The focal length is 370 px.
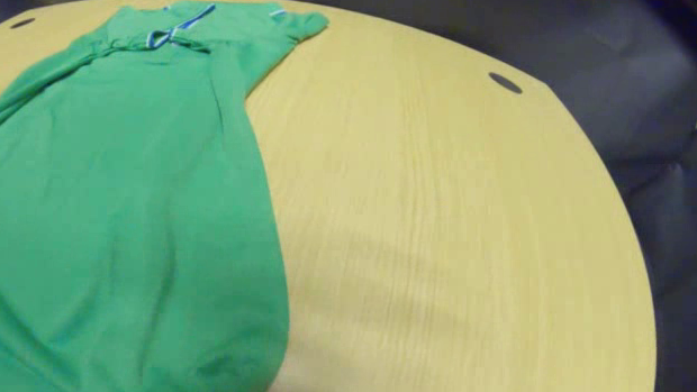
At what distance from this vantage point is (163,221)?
0.166m

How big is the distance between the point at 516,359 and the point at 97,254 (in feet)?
0.776

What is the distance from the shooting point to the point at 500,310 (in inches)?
7.50

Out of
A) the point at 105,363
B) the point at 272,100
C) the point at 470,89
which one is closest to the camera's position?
the point at 105,363

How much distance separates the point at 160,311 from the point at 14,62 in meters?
0.439

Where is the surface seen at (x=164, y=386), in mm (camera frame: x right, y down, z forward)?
(-70, 86, 110)

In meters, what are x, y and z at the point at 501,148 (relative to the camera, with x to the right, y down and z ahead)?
(0.150, -0.058, 0.323)

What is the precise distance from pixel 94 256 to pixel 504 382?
228 millimetres

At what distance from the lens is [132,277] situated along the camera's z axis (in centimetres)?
13.9

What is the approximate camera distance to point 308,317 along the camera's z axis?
153 mm

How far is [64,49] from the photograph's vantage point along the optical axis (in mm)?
263

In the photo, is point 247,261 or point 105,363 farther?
point 247,261

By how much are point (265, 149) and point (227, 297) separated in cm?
11.6

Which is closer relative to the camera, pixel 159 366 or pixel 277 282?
pixel 159 366

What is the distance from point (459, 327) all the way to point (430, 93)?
26.9 centimetres

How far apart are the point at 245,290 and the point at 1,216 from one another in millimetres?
158

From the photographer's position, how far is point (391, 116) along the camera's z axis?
0.298 metres

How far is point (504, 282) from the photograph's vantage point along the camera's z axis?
206 millimetres

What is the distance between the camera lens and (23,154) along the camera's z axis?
6.81 inches

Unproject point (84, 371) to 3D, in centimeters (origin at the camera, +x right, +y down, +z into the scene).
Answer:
(-10.6, 8.1, 10.2)

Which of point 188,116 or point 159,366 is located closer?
point 159,366

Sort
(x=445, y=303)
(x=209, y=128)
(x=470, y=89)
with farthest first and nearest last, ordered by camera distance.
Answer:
(x=470, y=89) → (x=209, y=128) → (x=445, y=303)

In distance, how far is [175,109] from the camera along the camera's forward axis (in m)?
0.235
